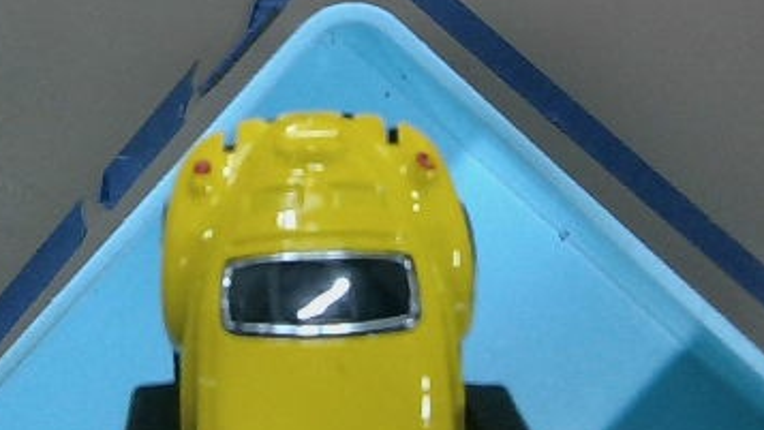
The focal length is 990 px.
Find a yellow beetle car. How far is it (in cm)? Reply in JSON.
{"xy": [319, 249], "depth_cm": 14.3}
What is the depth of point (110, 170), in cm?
31.7
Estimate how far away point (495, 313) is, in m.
0.32
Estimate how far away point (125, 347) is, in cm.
32.0
